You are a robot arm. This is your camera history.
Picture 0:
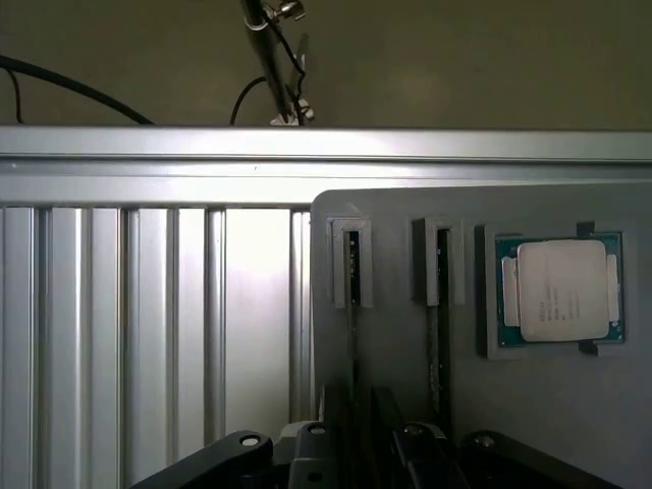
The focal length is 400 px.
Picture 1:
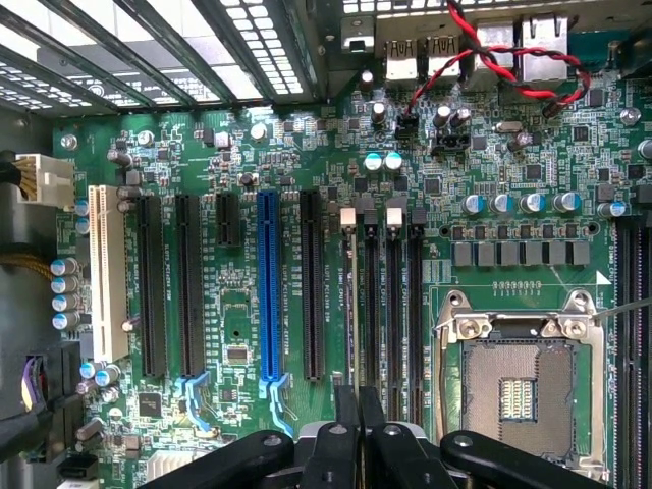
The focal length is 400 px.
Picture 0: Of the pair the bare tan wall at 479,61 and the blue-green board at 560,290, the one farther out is the bare tan wall.
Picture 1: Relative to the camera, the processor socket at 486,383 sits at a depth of 19 cm.
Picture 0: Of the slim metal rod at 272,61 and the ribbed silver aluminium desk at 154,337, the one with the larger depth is the slim metal rod.
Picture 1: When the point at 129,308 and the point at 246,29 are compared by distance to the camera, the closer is the point at 246,29.
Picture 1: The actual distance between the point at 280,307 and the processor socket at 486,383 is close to 10 cm.
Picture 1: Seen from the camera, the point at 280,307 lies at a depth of 20 cm.
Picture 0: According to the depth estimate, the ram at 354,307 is 17 cm from the camera.
